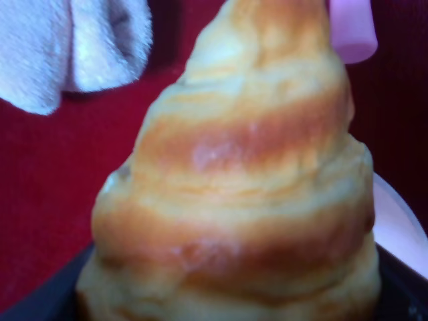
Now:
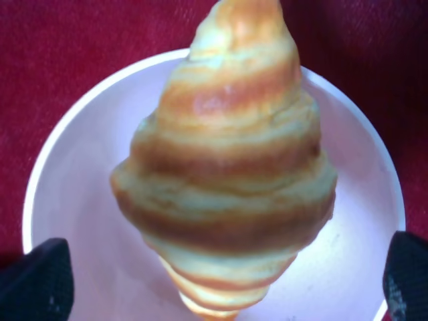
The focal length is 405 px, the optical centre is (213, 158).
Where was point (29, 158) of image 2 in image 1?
hidden
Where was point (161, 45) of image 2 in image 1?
hidden
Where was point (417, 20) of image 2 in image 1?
out of view
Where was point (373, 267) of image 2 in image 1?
out of view
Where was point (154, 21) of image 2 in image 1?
hidden
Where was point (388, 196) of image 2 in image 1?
out of view
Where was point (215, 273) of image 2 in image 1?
out of view
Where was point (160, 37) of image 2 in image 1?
hidden
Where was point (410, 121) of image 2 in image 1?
out of view
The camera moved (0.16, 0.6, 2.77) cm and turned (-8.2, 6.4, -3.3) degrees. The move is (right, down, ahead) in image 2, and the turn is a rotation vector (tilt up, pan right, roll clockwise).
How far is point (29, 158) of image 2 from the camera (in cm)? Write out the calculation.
Same point in image 1: hidden, so can't triangulate
Depth by eye ≈ 22.7 cm
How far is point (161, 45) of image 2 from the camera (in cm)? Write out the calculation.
Same point in image 1: hidden, so can't triangulate
Depth by eye ≈ 21.8 cm
